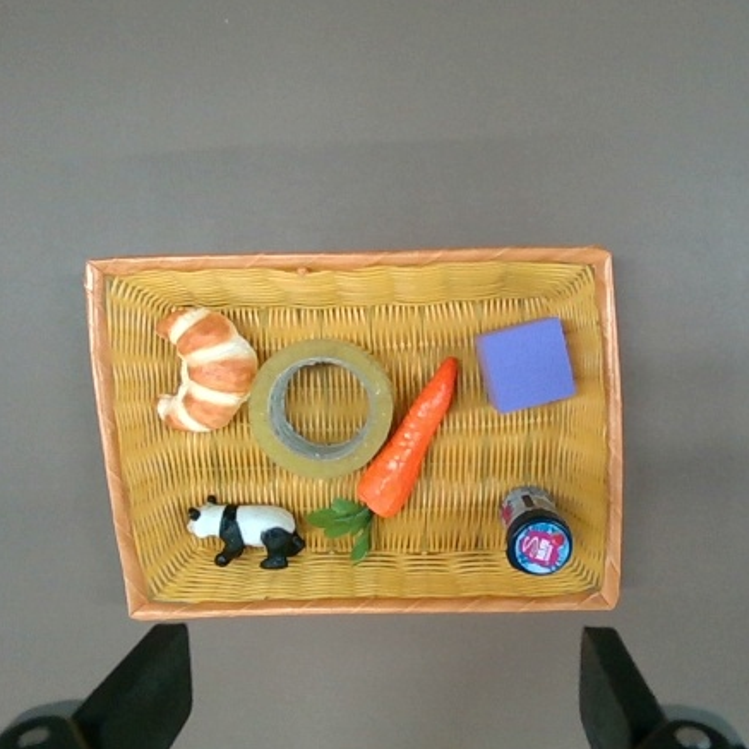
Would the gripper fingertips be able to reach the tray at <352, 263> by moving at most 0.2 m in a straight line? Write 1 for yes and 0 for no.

0

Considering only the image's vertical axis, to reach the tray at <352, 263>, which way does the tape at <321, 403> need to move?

up

